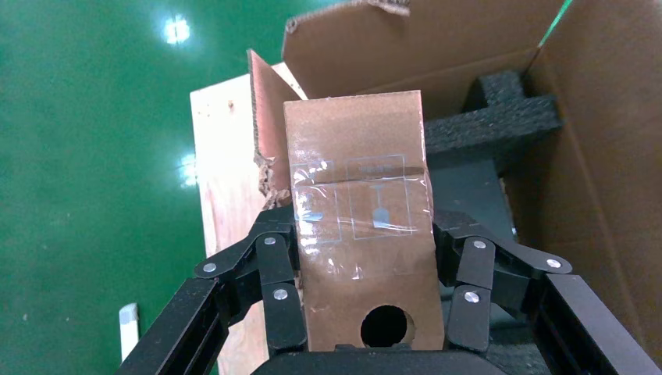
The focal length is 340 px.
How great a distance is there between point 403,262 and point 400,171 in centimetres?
3.6

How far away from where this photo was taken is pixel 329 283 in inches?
5.27

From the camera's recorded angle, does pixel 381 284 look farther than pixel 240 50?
No

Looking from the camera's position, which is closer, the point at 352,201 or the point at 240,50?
the point at 352,201

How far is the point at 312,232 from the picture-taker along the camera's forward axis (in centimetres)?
13.5

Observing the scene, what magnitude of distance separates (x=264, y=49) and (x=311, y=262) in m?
0.43

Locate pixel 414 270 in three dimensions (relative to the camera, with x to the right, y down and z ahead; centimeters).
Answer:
(3.2, 3.1, 13.4)

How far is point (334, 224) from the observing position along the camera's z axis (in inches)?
5.30

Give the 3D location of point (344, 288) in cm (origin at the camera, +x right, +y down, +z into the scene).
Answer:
(0.5, 3.8, 13.4)

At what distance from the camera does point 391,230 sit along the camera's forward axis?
134mm

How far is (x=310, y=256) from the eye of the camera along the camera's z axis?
0.13m

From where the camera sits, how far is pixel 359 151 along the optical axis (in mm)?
136

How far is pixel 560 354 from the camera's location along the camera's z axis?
93 mm

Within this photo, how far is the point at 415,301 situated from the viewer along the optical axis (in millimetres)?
134

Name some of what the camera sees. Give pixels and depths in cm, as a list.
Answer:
- box [359, 211]: 13.5 cm

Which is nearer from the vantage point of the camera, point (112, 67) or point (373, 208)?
point (373, 208)

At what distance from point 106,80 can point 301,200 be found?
57.2 cm

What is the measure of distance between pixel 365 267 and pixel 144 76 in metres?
0.55
